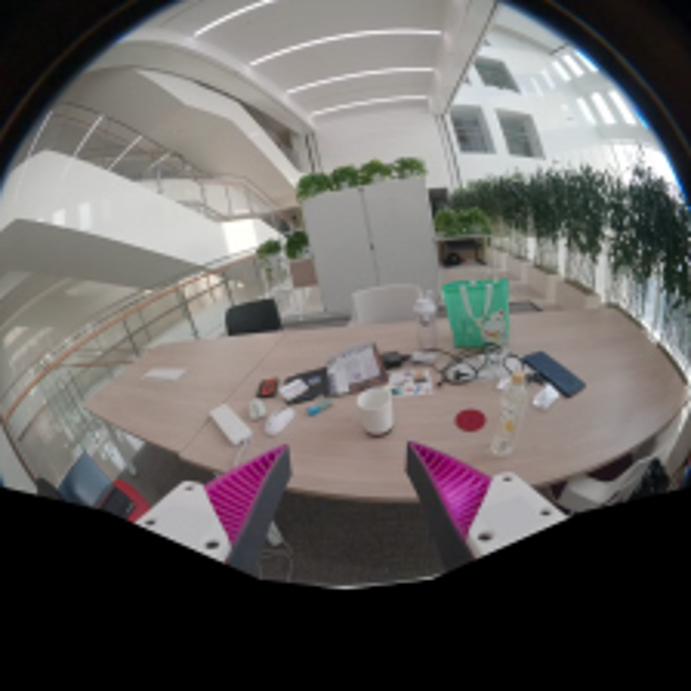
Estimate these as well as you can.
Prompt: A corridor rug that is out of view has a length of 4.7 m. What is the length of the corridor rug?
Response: 4.7 m

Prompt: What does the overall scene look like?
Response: A light wood table holding assorted everyday items stands in a bright, modern building with white walls and high ceilings. Leafy plants line the right side and top a pale cabinet in the background, while railings run along the left.

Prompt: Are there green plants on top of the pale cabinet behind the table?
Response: Yes, there are.

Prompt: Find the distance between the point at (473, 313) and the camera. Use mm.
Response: 957

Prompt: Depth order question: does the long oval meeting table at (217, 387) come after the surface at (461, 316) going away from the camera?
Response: yep

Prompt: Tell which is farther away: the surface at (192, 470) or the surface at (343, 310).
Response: surface at (343, 310)

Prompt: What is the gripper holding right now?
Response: Nothing; its jaws are open and empty.

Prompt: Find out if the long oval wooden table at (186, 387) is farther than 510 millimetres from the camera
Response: yep

